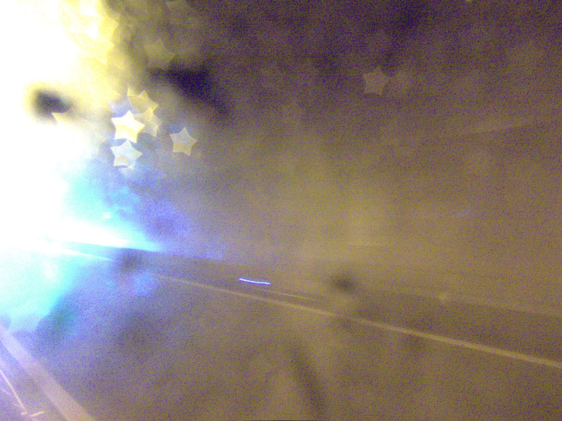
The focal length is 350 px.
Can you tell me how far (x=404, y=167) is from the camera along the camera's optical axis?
6195 mm

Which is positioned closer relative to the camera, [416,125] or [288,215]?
[416,125]

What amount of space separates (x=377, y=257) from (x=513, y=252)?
6.97 ft

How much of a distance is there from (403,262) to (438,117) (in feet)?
8.03

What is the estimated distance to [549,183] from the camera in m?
4.78

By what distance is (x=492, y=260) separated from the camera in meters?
5.17

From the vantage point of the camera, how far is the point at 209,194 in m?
10.1

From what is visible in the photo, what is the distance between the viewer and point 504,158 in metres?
5.17

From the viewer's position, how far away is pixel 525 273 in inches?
192

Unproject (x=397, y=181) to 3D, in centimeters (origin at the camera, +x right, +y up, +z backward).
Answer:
(210, 50, -628)

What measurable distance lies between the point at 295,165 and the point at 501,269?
4403 mm

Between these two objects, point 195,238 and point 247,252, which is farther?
point 195,238

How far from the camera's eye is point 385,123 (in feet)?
20.9

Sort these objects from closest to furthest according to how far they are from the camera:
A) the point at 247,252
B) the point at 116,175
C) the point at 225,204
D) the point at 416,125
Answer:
the point at 416,125
the point at 247,252
the point at 225,204
the point at 116,175

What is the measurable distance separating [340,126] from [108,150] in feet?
36.9

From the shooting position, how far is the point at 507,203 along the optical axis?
5.10 metres

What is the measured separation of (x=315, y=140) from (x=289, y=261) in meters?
2.63

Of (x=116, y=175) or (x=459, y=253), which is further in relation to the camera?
(x=116, y=175)

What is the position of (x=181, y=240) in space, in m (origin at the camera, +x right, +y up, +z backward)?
(-3.10, -0.93, -11.00)

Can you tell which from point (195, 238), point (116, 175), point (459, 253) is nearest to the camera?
point (459, 253)

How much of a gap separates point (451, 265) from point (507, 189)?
1.39m

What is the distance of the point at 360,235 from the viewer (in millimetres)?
6726

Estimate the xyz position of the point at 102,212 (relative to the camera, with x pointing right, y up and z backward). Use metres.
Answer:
(-8.11, -0.09, -16.04)
